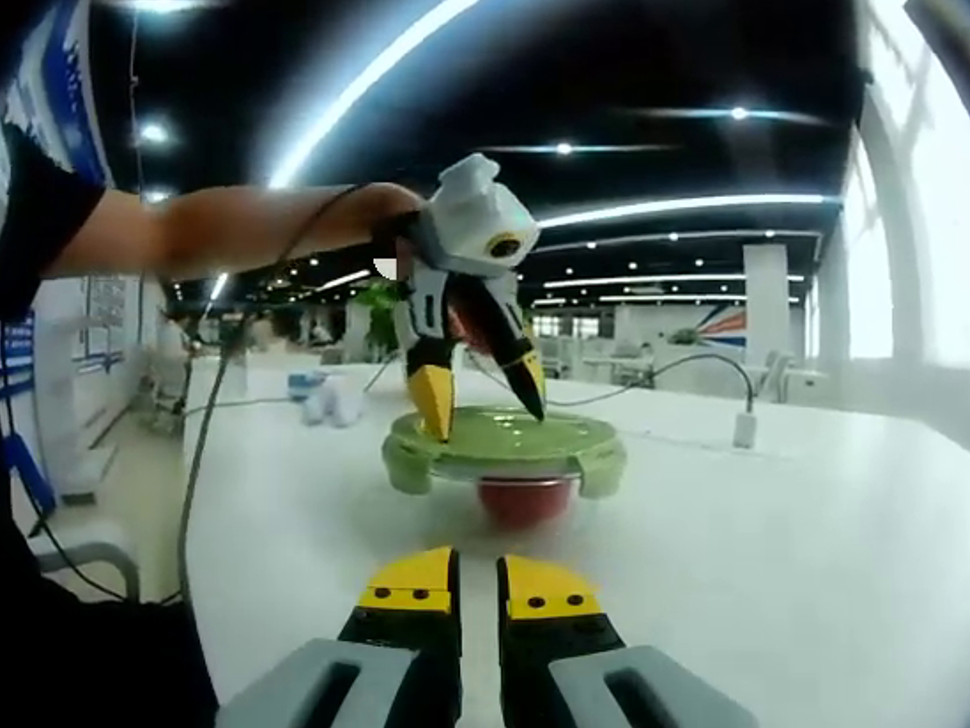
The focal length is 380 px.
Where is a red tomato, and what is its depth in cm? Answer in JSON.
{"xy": [521, 500], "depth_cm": 25.5}
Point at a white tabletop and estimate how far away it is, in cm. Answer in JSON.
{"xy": [765, 558], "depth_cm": 18.8}
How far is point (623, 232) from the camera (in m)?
4.62
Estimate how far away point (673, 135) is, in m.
2.62
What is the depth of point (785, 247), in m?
3.87
